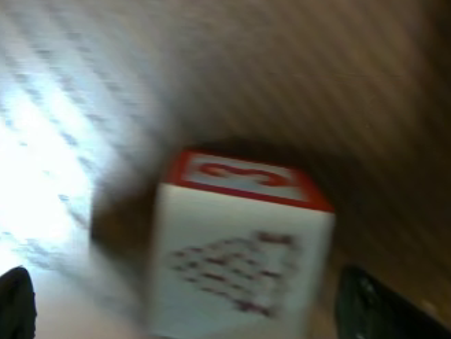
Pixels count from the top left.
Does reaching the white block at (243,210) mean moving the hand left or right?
I'd say right.
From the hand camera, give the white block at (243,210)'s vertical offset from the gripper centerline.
Around 1.1 in up, I think.
